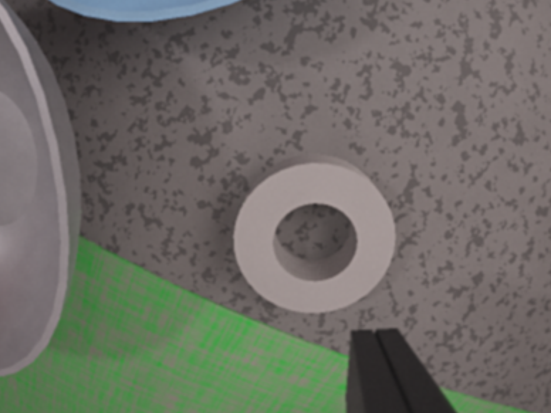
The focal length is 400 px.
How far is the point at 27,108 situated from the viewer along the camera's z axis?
5.88 inches

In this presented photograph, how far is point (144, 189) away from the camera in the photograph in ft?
0.54

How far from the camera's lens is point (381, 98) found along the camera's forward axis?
0.492 ft

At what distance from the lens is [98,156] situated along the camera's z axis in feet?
0.53

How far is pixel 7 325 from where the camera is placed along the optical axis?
14.7cm

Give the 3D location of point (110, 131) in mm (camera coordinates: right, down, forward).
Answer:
(-70, -32, 158)

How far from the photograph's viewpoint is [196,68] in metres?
0.15

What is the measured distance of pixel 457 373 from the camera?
0.19 m

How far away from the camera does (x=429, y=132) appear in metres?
0.15

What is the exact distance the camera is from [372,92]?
0.491 feet
